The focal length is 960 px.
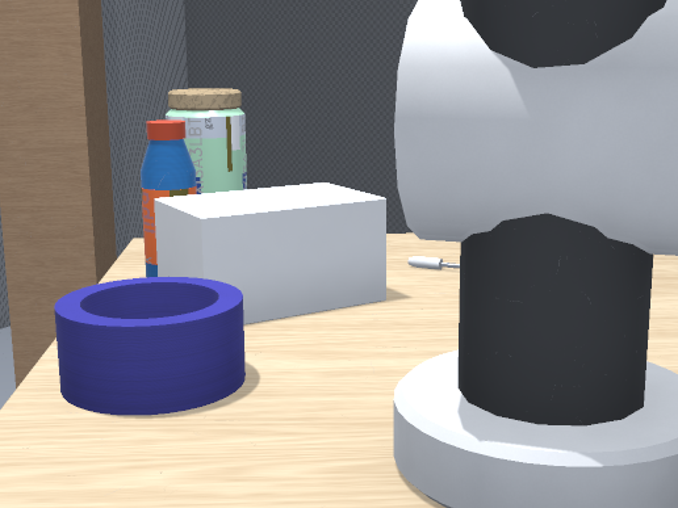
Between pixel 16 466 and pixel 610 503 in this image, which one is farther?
pixel 16 466

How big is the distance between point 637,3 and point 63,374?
1.131ft

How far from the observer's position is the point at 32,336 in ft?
8.245

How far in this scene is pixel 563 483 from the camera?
36.5 centimetres

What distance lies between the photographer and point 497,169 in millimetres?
366

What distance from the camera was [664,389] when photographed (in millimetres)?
429

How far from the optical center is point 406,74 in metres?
0.371

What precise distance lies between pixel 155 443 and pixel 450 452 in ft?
0.508

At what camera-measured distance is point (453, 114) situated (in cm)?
36.5

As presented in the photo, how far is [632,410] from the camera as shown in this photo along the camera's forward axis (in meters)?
0.402

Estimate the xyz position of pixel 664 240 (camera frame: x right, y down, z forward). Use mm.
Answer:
(125, -5, 368)

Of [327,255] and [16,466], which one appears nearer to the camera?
[16,466]

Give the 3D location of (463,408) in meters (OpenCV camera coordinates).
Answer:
(0.053, 0.066, 0.409)

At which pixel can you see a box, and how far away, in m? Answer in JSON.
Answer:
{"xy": [279, 246], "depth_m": 0.651}

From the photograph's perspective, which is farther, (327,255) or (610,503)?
(327,255)

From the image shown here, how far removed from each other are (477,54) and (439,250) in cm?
51.1

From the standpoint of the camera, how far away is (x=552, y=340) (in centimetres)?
38.3

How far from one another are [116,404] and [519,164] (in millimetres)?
253
